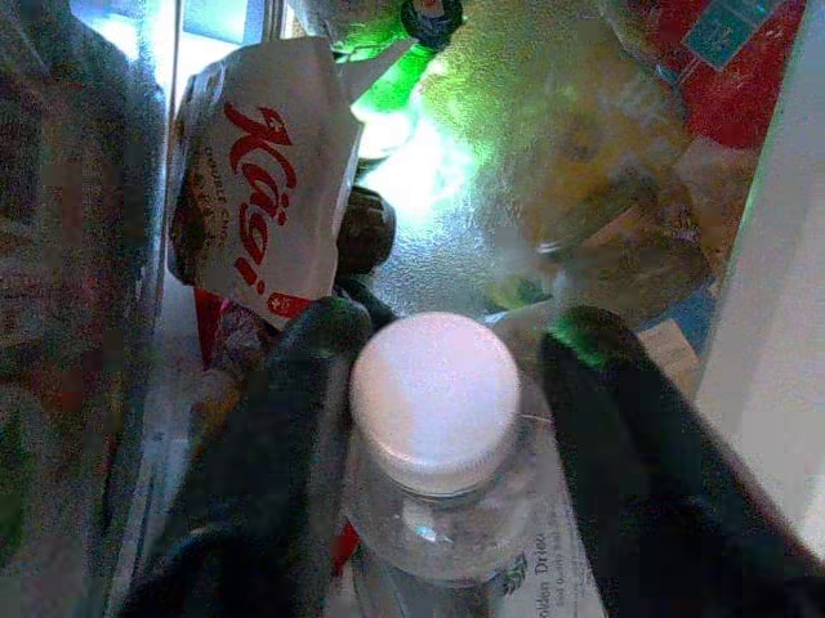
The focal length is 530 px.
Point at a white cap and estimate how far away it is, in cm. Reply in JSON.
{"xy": [433, 389], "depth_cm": 8.7}
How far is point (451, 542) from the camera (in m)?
0.105
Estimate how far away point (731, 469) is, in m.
0.062
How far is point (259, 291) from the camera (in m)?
0.270
